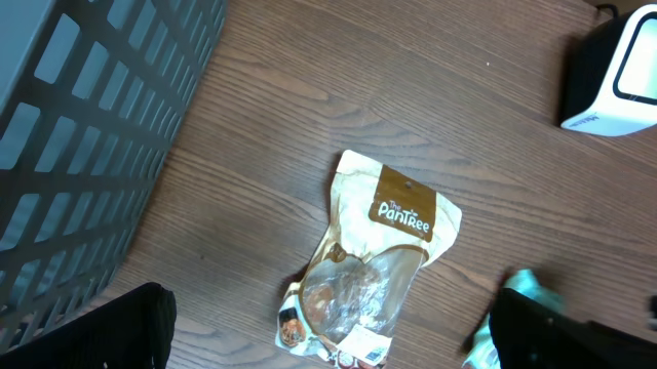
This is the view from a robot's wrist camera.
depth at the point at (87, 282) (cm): 26.2
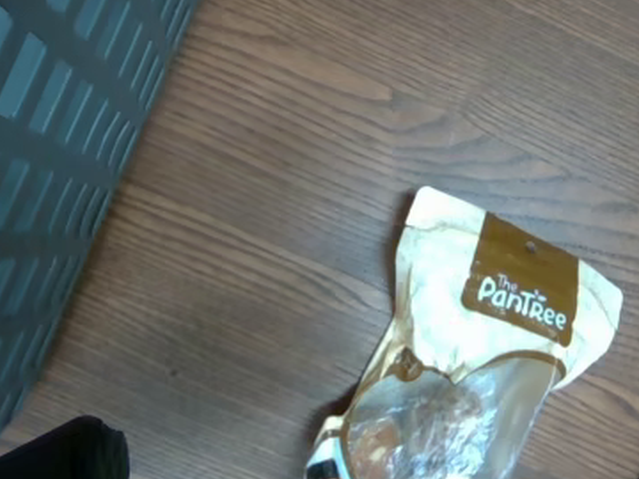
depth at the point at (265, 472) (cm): 36.3
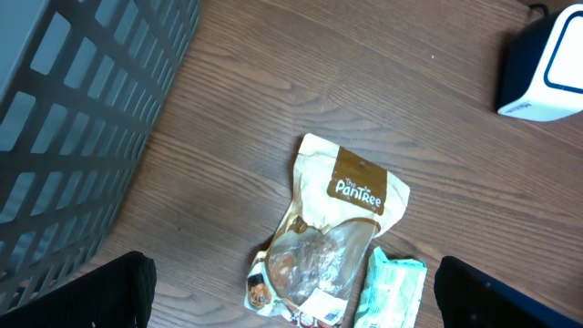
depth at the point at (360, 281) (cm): 37.8
